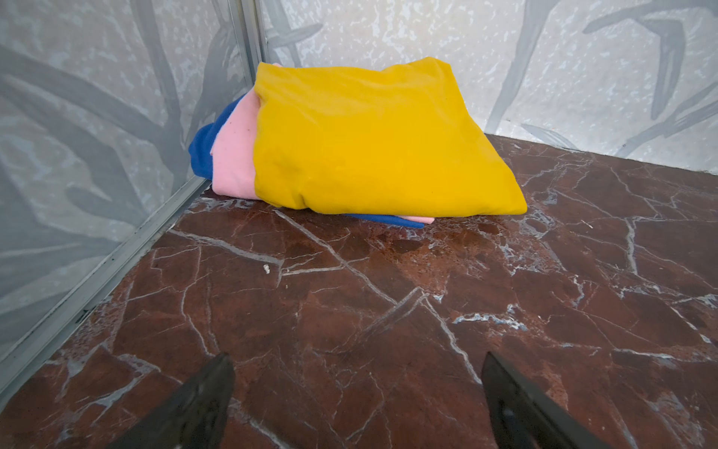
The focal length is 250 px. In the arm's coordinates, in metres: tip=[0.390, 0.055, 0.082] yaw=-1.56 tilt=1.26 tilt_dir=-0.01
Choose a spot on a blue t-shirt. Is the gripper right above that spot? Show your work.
Blue t-shirt: pixel (204, 148)
Spot straight below the gripper: (346, 414)
Gap right in the image ~ -0.143 m
Gap up in the image ~ 0.192 m
Image right, in the arm's axes = (cos(yaw), sin(yaw)) = (cos(-1.56), sin(-1.56)) = (0.011, -1.000)
Image up, in the arm's axes = (-sin(yaw), cos(yaw)) = (1.000, 0.011)
Move = gap right * image right + gap up * image up = -0.143 * (0.011, -1.000) + 0.192 * (1.000, 0.011) = (0.190, 0.145) m
New position = tip + move = (0.390, 0.055) + (0.190, 0.145) = (0.580, 0.200) m
Length of the move = sqrt(0.190**2 + 0.145**2) = 0.239 m
Lined up (within 0.02 m)? 0.239 >= 0.02, so no
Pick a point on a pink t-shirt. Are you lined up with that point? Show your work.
Pink t-shirt: pixel (233, 155)
Spot straight below the gripper: (346, 414)
Gap right in the image ~ -0.106 m
Gap up in the image ~ 0.168 m
Image right, in the arm's axes = (cos(yaw), sin(yaw)) = (cos(-1.56), sin(-1.56)) = (0.011, -1.000)
Image up, in the arm's axes = (-sin(yaw), cos(yaw)) = (1.000, 0.011)
Move = gap right * image right + gap up * image up = -0.106 * (0.011, -1.000) + 0.168 * (1.000, 0.011) = (0.167, 0.108) m
New position = tip + move = (0.390, 0.055) + (0.167, 0.108) = (0.557, 0.163) m
Length of the move = sqrt(0.167**2 + 0.108**2) = 0.199 m
Lined up (within 0.02 m)? 0.199 >= 0.02, so no
